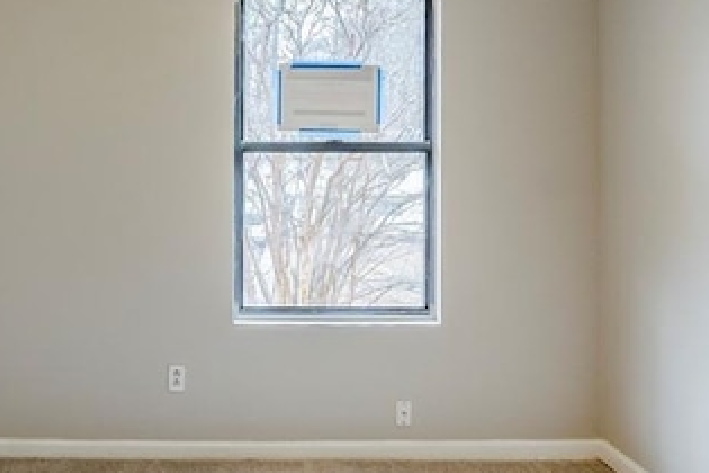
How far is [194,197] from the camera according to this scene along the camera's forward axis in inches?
126

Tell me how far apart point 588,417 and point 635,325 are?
0.54 m

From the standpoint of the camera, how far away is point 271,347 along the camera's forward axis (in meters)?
3.32

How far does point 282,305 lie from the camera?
341 centimetres

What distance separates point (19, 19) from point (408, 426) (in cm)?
255

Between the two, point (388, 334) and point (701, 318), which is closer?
point (701, 318)

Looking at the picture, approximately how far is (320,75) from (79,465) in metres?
2.05

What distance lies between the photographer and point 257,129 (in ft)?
10.9

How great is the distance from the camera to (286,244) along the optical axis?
11.2ft

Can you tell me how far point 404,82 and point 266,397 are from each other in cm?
158

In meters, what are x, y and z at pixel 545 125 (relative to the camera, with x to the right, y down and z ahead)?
(0.84, -0.51, 3.43)

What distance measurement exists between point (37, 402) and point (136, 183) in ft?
3.59

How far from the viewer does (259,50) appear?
10.8 ft

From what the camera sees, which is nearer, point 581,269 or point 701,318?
point 701,318

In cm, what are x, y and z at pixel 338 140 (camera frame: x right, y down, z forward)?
(-8, -45, 337)

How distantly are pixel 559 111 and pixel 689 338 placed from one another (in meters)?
1.09

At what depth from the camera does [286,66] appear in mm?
3265

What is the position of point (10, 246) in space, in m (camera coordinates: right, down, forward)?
(-1.56, 0.05, 3.09)

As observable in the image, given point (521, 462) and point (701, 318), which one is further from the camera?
point (521, 462)

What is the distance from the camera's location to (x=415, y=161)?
11.3ft

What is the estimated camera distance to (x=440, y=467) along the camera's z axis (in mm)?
3358
